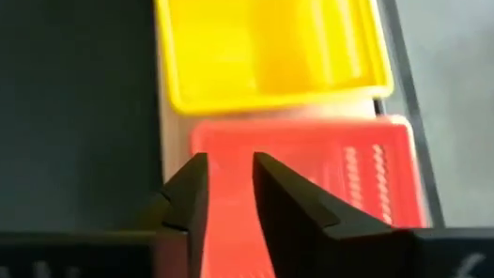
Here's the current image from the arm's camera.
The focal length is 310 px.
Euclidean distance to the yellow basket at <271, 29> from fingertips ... 21.1cm
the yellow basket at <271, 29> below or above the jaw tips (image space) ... Above
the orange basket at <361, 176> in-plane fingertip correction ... Right: 10.6cm and down: 6.7cm
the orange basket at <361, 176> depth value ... 23.4cm
